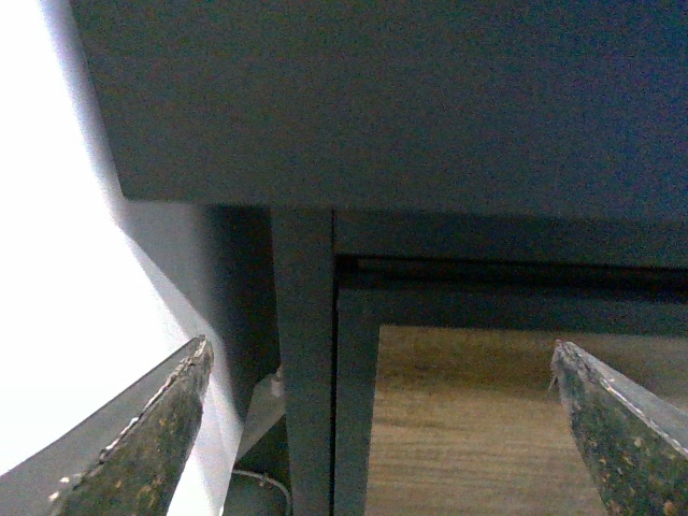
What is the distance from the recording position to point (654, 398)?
0.261 feet

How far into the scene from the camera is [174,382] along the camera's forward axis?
0.08m

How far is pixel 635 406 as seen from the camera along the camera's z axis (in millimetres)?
76

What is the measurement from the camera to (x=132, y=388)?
0.257ft

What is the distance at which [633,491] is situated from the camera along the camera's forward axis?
7.7cm

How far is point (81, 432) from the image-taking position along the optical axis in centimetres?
6.8

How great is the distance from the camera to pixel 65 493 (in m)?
0.06

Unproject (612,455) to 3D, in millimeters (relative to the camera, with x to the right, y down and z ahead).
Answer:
(52, 37, 81)

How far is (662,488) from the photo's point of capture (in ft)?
0.23

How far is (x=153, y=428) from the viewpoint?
7.5cm
